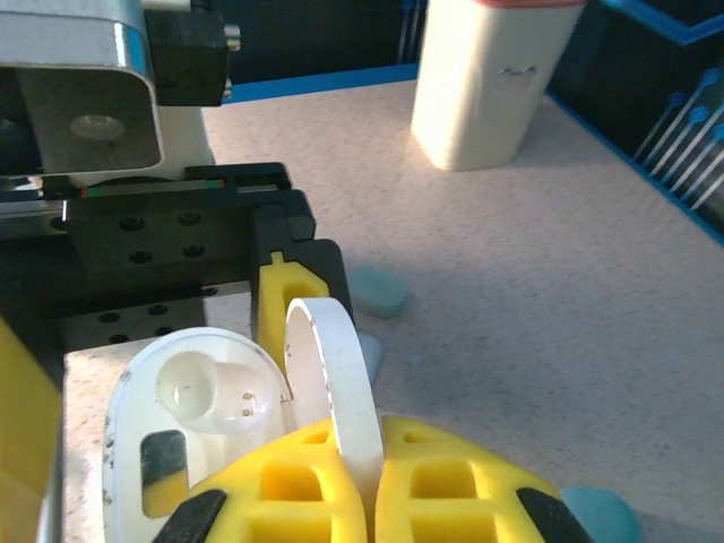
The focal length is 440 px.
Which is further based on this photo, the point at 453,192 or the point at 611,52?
the point at 611,52

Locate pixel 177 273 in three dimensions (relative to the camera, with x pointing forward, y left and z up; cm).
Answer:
(15.0, 6.3, 0.1)

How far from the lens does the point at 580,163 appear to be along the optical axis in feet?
2.000

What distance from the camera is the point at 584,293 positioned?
18.19 inches

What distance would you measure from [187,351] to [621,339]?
43.8 centimetres

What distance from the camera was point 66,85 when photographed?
78 mm

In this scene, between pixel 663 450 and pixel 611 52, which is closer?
pixel 663 450

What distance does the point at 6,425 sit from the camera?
0.100 m

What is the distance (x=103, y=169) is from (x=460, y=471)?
9.9 cm

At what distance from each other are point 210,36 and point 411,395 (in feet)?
1.081

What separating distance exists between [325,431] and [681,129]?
0.685 metres

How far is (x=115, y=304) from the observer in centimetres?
15.0

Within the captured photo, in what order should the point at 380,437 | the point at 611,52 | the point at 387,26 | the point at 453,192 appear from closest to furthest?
the point at 380,437, the point at 453,192, the point at 611,52, the point at 387,26

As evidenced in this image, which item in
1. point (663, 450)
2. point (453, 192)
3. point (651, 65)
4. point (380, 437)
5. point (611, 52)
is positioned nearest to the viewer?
point (380, 437)

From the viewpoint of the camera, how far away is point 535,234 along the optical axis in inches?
20.15

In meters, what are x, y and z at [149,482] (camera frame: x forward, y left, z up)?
(0.094, 0.046, -0.044)

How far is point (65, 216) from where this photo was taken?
121 millimetres

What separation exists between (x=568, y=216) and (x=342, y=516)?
55.2 centimetres

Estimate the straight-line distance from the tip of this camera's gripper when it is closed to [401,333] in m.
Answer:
0.323

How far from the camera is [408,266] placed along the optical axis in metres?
0.466

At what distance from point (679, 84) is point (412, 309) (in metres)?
0.474

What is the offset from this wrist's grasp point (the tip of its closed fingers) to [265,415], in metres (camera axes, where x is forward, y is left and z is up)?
(0.017, 0.026, 0.000)

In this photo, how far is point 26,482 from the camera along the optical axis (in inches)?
3.96

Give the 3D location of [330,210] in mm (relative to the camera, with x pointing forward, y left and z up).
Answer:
(509, 38, 75)

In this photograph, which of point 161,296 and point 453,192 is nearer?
point 161,296

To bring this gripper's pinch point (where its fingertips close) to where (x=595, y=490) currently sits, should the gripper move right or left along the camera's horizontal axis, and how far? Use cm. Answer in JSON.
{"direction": "right", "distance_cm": 16.5}

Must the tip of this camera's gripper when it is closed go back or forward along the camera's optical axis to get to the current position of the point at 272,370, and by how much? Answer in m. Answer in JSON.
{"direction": "forward", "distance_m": 0.021}
